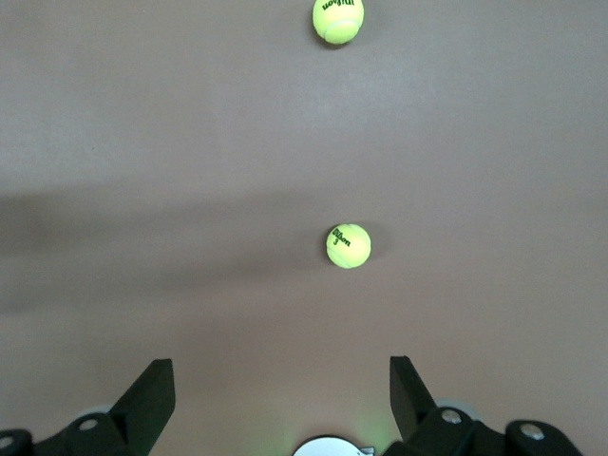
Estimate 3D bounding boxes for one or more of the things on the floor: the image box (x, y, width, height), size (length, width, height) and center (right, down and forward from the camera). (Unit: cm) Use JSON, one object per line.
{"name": "yellow tennis ball", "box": [326, 224, 45, 45], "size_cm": [6.4, 6.2, 6.2], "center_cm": [6.6, 2.4, 57.0]}

